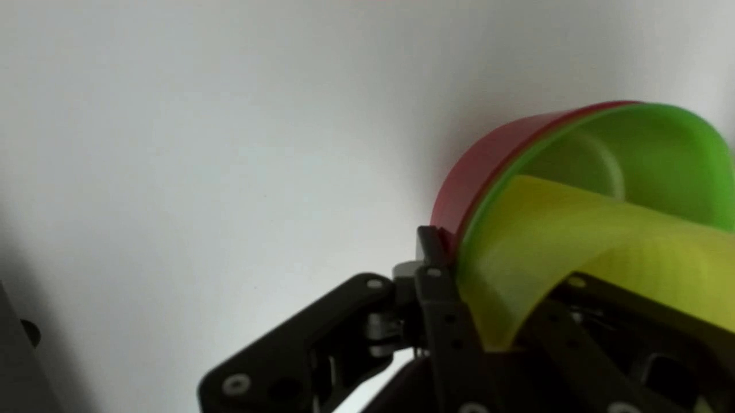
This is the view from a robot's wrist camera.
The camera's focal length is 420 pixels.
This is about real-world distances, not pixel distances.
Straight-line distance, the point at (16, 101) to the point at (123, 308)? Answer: 10.0 cm.
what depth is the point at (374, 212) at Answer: 21.4 cm.
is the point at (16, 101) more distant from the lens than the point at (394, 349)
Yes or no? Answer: Yes.
